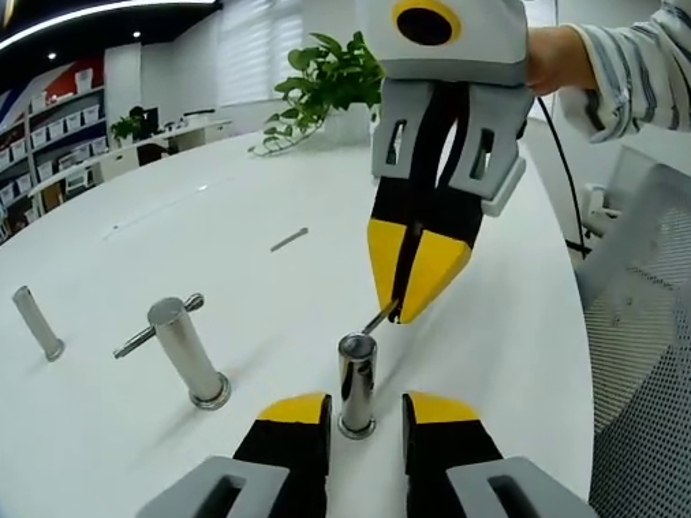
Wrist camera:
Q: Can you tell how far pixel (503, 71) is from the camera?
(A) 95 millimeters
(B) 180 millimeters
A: A
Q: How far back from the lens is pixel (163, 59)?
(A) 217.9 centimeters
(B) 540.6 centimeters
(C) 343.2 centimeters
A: C
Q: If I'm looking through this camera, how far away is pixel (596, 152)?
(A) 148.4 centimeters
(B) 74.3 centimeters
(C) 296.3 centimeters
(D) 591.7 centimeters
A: A
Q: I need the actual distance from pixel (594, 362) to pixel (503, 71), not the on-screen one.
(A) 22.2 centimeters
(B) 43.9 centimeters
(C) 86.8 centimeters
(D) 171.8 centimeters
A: A
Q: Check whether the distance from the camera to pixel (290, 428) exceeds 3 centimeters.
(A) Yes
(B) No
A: A
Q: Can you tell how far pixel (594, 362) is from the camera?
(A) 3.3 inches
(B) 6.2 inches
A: B
